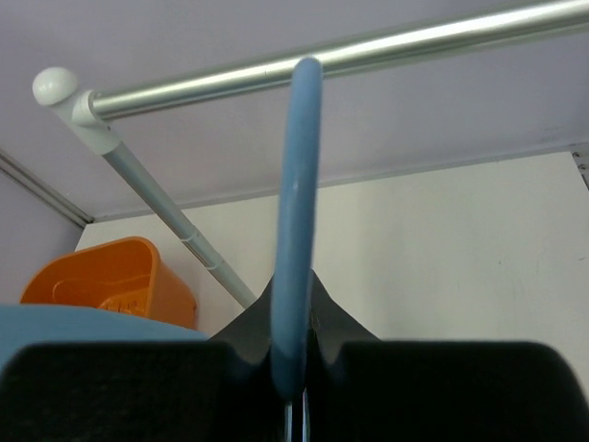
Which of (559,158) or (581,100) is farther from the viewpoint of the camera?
(559,158)

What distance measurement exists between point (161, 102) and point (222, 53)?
0.394 m

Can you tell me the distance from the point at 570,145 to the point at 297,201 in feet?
2.618

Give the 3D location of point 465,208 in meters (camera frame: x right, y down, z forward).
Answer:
(0.306, -0.023, 0.667)

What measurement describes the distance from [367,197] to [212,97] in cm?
55.4

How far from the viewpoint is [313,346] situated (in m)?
0.077

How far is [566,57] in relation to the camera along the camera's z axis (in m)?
0.554

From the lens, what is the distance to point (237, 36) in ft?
1.855

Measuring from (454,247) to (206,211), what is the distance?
54.0 centimetres

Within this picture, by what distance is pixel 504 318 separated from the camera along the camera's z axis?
542 millimetres

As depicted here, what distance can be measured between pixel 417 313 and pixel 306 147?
22.42 inches

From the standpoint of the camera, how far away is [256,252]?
0.759 m

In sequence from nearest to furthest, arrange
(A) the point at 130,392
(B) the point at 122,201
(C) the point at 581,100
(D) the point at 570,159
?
1. (A) the point at 130,392
2. (C) the point at 581,100
3. (D) the point at 570,159
4. (B) the point at 122,201

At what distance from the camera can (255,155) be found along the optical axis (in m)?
0.771

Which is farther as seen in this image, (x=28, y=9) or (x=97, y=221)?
(x=97, y=221)

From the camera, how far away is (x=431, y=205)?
694 mm

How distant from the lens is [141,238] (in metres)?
0.636

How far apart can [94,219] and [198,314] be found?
19.21 inches

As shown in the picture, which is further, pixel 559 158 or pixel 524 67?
pixel 559 158

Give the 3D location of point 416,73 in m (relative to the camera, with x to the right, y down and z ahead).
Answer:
(0.193, -0.233, 0.593)

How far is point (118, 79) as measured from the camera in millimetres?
643

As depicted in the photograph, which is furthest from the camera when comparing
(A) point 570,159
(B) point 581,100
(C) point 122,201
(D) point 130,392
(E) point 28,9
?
(C) point 122,201

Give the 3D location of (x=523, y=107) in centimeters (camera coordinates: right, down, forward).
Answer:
(38.8, -19.3, 63.0)
